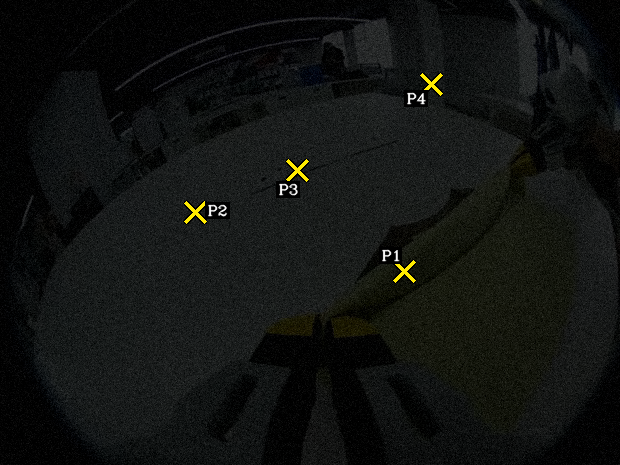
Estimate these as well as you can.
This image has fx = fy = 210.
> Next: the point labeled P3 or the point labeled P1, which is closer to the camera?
That's the point labeled P1.
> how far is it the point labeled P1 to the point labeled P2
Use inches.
That's roughly 12.4 inches.
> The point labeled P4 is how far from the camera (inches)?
About 107.6 inches.
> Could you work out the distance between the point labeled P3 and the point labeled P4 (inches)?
I get 173.9 inches.
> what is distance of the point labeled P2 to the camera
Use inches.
Estimated at 12.0 inches.
